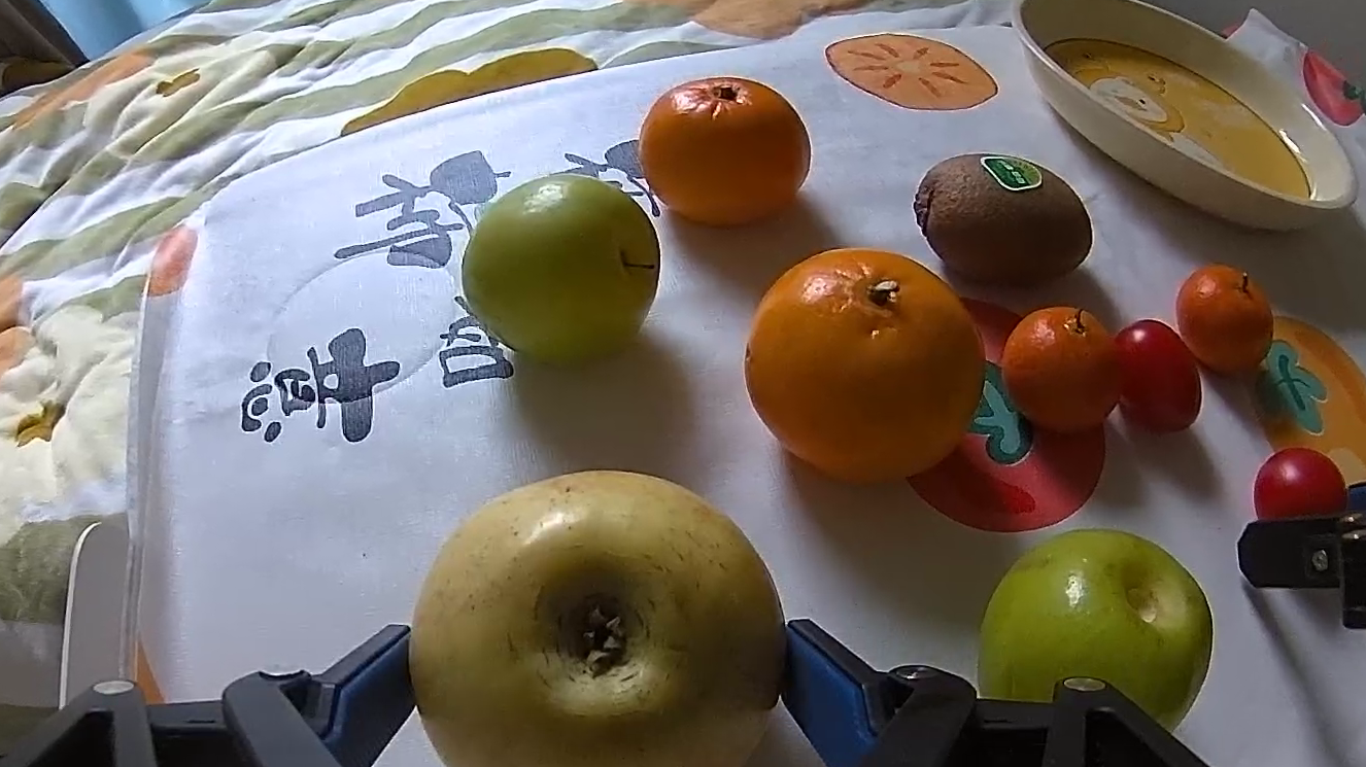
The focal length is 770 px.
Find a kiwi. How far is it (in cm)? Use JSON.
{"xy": [1004, 221], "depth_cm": 20.2}
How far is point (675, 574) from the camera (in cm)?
11.9
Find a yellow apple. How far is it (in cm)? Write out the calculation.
Location: (599, 630)
Edge pixels: (416, 694), (781, 614)
Apparent span = sqrt((781 - 416)**2 + (694 - 614)**2) = 374 px
Real span ~ 6.3 cm
Distance from the camera = focal length * real span / apparent span = 770 * 6.3 / 374 = 13.0 cm
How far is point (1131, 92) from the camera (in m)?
0.287
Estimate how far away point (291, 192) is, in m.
0.298
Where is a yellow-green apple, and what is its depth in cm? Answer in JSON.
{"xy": [1107, 606], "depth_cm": 11.8}
